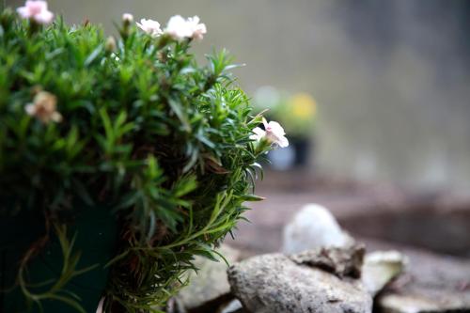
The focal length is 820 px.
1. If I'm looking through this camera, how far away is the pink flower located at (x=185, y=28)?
47.3 centimeters
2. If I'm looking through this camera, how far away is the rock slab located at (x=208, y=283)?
61.2 centimeters
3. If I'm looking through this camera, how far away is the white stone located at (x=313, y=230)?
70.2 centimeters
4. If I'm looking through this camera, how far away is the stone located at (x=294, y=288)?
54.0 centimeters
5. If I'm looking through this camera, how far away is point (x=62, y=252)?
46.0 centimeters
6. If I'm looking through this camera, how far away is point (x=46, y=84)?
43.6 centimeters
